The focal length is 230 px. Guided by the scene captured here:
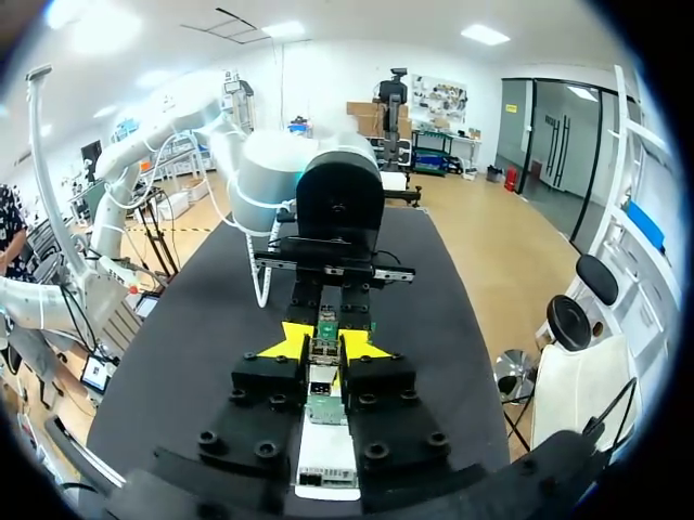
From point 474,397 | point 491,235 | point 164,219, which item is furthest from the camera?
point 164,219

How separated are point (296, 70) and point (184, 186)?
263.2 cm

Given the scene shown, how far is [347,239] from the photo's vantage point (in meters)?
0.191

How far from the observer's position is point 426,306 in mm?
401

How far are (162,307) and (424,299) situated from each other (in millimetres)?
562

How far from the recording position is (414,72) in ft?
9.244

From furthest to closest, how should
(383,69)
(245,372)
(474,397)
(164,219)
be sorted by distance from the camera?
(383,69) → (164,219) → (474,397) → (245,372)

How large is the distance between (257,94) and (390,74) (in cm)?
230.1

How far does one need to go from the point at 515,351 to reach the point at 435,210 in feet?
5.887

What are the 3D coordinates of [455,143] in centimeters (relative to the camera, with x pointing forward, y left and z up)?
(344.4, -228.2, 202.7)

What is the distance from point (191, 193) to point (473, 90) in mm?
5148

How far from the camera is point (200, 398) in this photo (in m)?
0.253

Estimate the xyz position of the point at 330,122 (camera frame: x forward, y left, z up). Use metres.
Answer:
(3.407, 0.042, 2.183)

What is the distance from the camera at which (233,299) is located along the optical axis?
42.6cm

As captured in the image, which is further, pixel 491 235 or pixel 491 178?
pixel 491 178

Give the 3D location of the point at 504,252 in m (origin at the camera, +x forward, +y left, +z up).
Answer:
(1.718, -1.625, -0.002)

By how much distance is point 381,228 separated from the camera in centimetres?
62.7

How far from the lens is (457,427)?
0.688ft

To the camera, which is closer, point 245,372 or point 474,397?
point 245,372

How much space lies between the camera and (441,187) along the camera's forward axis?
2.950 m

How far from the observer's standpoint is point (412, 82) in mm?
2938

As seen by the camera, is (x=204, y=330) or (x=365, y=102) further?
(x=365, y=102)

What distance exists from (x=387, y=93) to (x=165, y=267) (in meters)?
2.533
